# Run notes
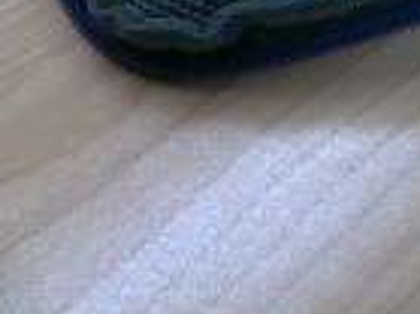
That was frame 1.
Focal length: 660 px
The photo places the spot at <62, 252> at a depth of 100 mm.
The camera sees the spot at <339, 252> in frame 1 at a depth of 103 mm.
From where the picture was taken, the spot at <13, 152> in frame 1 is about 108 mm away.
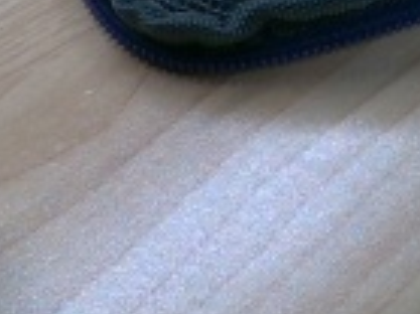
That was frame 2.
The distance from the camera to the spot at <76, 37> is 122 mm.
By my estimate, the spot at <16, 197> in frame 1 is 104 mm from the camera.
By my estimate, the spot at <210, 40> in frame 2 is 111 mm from the camera.
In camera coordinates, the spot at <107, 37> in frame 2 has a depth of 123 mm.
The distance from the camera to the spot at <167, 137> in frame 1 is 111 mm.
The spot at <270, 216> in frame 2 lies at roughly 106 mm from the camera.
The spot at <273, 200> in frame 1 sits 106 mm from the camera.
